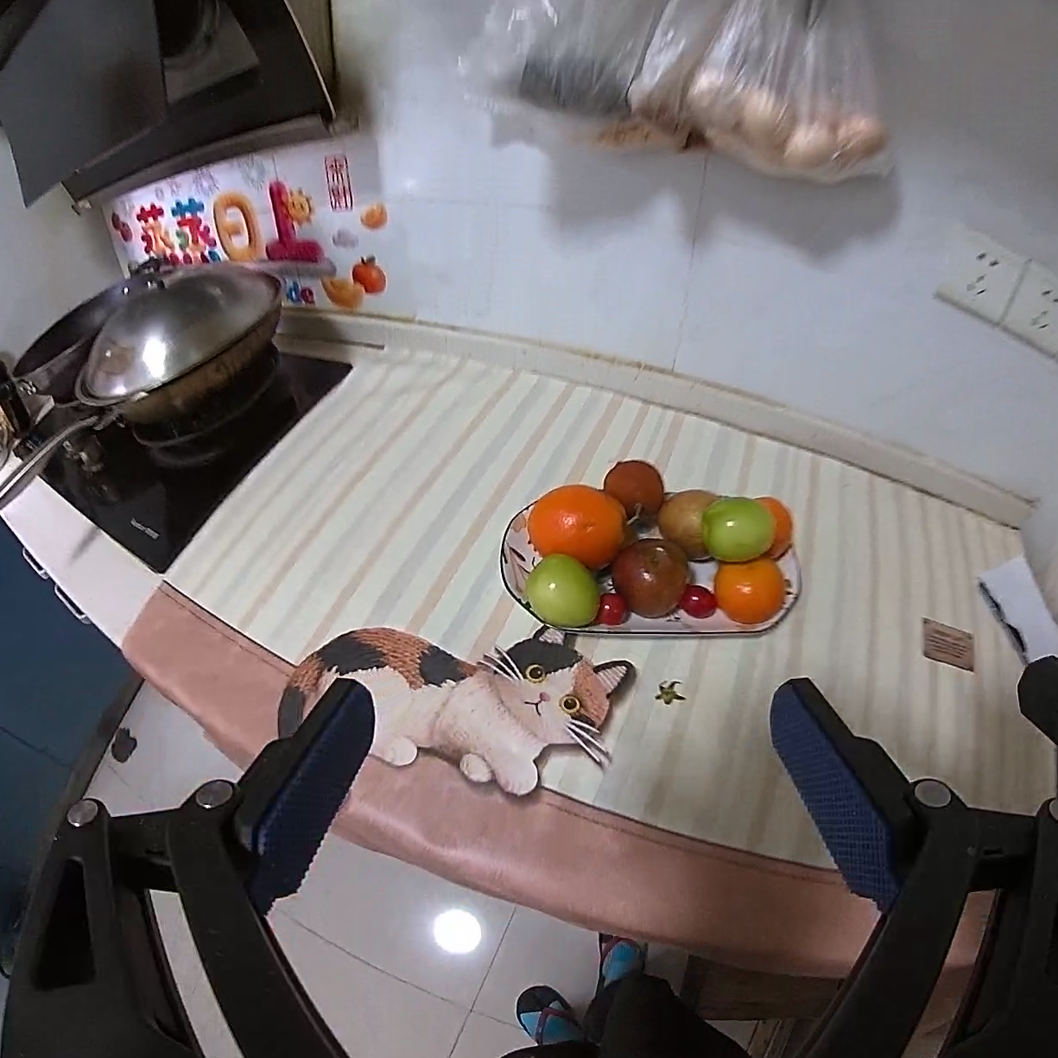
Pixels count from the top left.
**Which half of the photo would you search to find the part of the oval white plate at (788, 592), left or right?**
right

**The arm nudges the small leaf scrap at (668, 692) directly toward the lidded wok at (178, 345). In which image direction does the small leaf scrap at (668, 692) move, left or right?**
left

